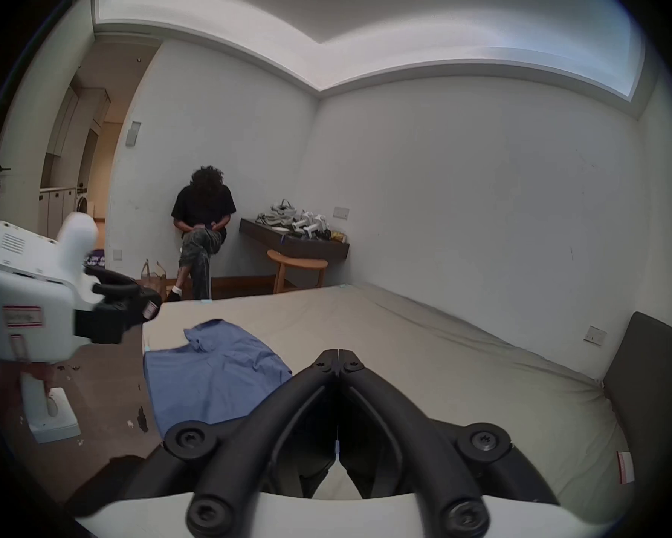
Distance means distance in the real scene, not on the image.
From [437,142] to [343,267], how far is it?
128.8 cm

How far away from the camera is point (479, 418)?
45.5 cm

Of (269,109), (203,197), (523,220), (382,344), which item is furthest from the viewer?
(269,109)

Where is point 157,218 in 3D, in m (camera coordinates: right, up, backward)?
(-1.557, 0.421, -1.400)

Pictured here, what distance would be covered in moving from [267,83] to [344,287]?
2196mm

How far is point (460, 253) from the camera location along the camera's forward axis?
4.009 ft

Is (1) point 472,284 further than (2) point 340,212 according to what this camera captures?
No

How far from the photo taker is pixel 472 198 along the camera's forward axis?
3.751 ft

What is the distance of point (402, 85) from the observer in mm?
1367

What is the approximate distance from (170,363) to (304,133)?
248.2cm

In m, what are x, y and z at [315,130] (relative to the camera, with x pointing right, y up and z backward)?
(-0.238, 1.583, -2.107)

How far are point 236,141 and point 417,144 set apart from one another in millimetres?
1627

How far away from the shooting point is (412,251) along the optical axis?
1454 millimetres

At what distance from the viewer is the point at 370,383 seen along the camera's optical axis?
0.077 metres

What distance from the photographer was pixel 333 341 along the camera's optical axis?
30.95 inches

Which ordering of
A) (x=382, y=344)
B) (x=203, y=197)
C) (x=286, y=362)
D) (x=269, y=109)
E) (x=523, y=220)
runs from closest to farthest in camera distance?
1. (x=286, y=362)
2. (x=382, y=344)
3. (x=523, y=220)
4. (x=203, y=197)
5. (x=269, y=109)

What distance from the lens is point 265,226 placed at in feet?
5.677

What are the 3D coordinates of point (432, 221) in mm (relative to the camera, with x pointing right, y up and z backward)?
(660, 319, -1341)

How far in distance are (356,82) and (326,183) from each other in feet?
3.682

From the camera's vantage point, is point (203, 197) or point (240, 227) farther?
point (240, 227)

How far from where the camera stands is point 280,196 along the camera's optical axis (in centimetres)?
222.2

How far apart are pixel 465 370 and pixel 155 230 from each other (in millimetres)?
2348

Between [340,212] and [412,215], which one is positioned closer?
[412,215]
